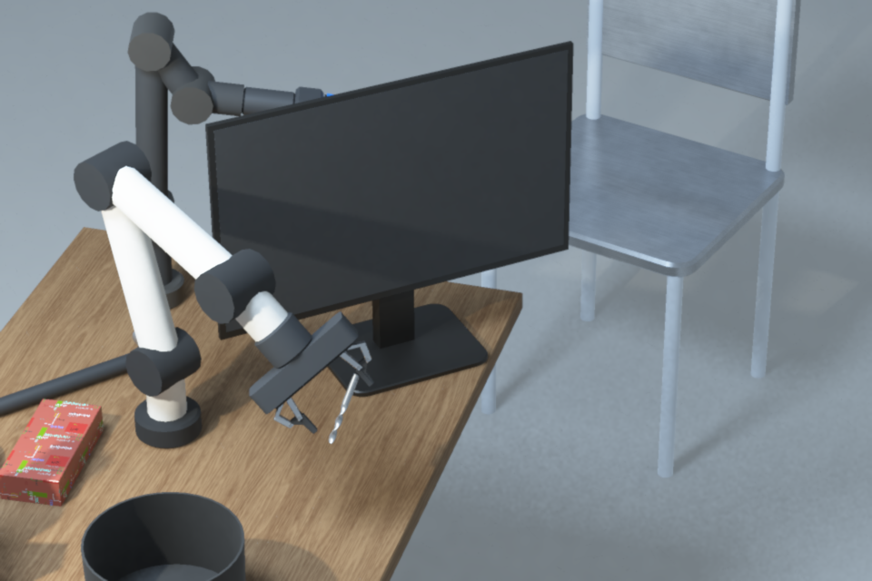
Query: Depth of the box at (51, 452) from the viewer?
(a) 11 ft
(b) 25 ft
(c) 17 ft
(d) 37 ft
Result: a
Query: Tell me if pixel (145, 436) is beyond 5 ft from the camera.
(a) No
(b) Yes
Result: b
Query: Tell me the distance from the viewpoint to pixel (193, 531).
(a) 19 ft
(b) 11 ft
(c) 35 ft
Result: b
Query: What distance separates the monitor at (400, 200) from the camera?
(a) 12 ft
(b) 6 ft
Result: a
